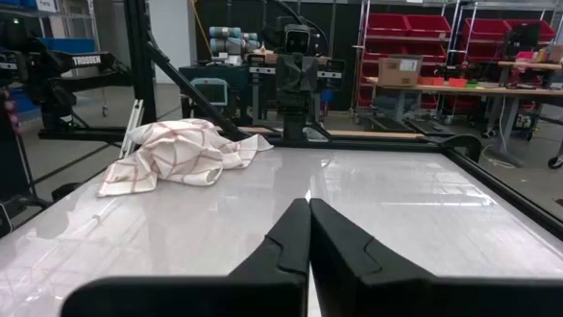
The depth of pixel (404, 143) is seventy-eight centimetres.
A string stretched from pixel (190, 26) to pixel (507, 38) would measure three hundred seventy-one centimetres.
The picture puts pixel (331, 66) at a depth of sixty centimetres.
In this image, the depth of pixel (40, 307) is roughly twenty-eight centimetres.
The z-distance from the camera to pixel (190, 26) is three hundred eighty-one centimetres.
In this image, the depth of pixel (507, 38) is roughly three hundred fifty-three centimetres.
